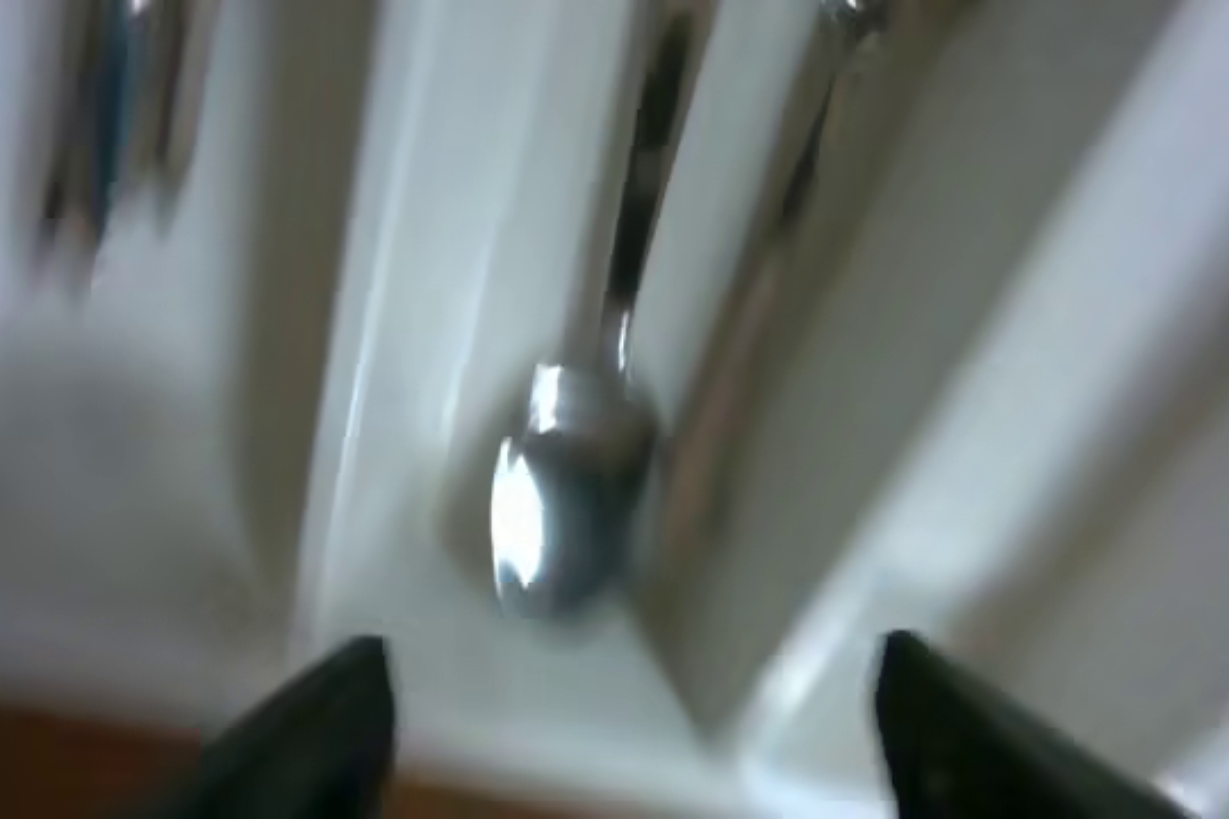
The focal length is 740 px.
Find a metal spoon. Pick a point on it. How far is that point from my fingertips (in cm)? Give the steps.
Where the fingertips would meet: pixel (632, 672), depth ≈ 9.5 cm
Metal spoon: pixel (570, 478), depth ≈ 18.1 cm
Ahead = object depth - fingertip depth = 18.1 - 9.5 = 8.6 cm
Right of the fingertips ≈ -1.6 cm
Down from the fingertips ≈ -1.7 cm
Total distance = √(ahead² + right² + down²) = √(8.6² + (-1.6)² + (-1.7)²) = 8.9 cm
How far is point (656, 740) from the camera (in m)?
0.175
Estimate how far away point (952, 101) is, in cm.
14.9
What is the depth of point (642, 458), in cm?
18.2
